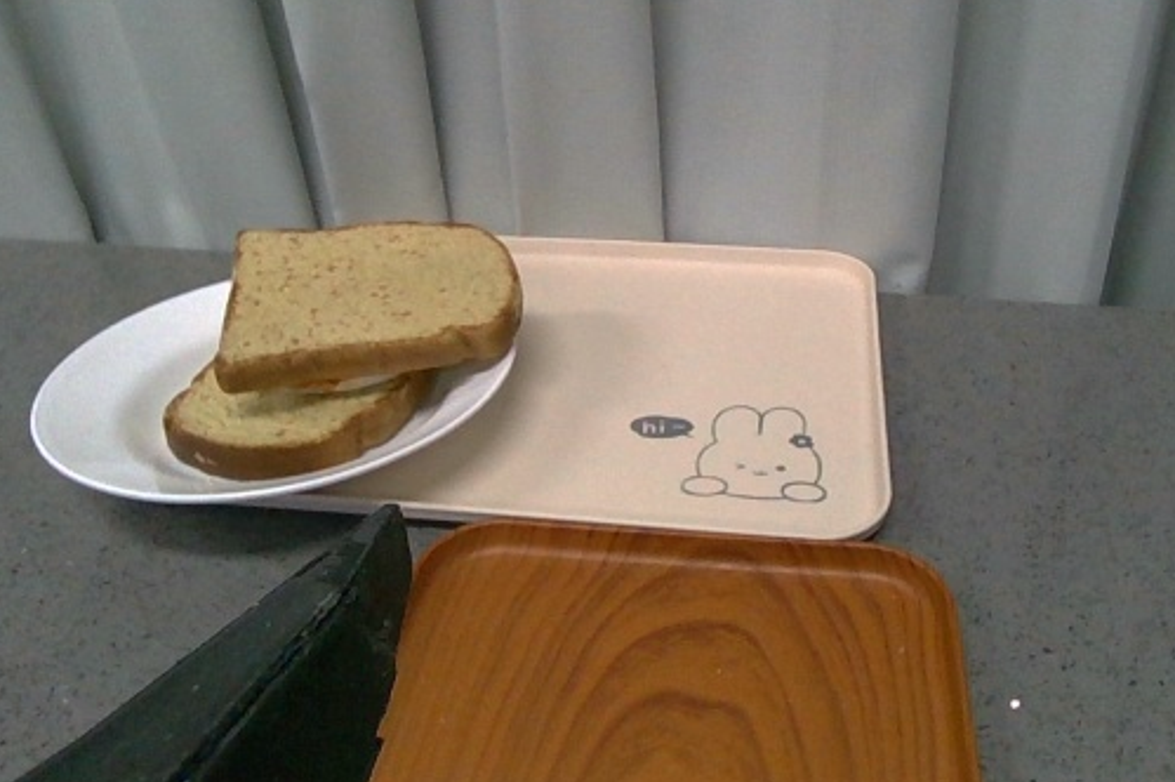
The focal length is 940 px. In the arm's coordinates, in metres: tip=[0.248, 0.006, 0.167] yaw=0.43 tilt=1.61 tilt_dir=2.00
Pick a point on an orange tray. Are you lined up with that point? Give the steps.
Orange tray: pixel (618, 696)
Spot straight below the gripper: below the image
Error right in the image ~ -0.046 m
Error up in the image ~ 0.168 m
Image right, in the arm's axes = (cos(yaw), sin(yaw)) = (cos(0.43), sin(0.43)) = (0.909, 0.417)
Image up, in the arm's axes = (-sin(yaw), cos(yaw)) = (-0.417, 0.909)
Move = error right * image right + error up * image up = -0.046 * (0.909, 0.417) + 0.168 * (-0.417, 0.909) = (-0.112, 0.134) m
Goal = tip + move = (0.248, 0.006) + (-0.112, 0.134) = (0.136, 0.140) m
Length of the move = sqrt((-0.112)**2 + 0.134**2) = 0.175 m
Lined up (within 0.02 m)? 0.175 >= 0.02, so no
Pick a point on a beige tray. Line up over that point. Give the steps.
Beige tray: pixel (695, 387)
Spot straight below the gripper: below the image
Error right in the image ~ -0.019 m
Error up in the image ~ 0.369 m
Image right, in the arm's axes = (cos(yaw), sin(yaw)) = (cos(0.43), sin(0.43)) = (0.909, 0.417)
Image up, in the arm's axes = (-sin(yaw), cos(yaw)) = (-0.417, 0.909)
Move = error right * image right + error up * image up = -0.019 * (0.909, 0.417) + 0.369 * (-0.417, 0.909) = (-0.171, 0.327) m
Goal = tip + move = (0.248, 0.006) + (-0.171, 0.327) = (0.077, 0.333) m
Length of the move = sqrt((-0.171)**2 + 0.327**2) = 0.369 m
Lined up before moving (within 0.02 m)? 0.369 >= 0.02, so no
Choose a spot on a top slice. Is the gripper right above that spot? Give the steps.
Top slice: pixel (366, 300)
Spot straight below the gripper: below the image
Error right in the image ~ -0.177 m
Error up in the image ~ 0.330 m
Image right, in the arm's axes = (cos(yaw), sin(yaw)) = (cos(0.43), sin(0.43)) = (0.909, 0.417)
Image up, in the arm's axes = (-sin(yaw), cos(yaw)) = (-0.417, 0.909)
Move = error right * image right + error up * image up = -0.177 * (0.909, 0.417) + 0.330 * (-0.417, 0.909) = (-0.299, 0.226) m
Goal = tip + move = (0.248, 0.006) + (-0.299, 0.226) = (-0.051, 0.232) m
Length of the move = sqrt((-0.299)**2 + 0.226**2) = 0.375 m
Lined up (within 0.02 m)? 0.375 >= 0.02, so no
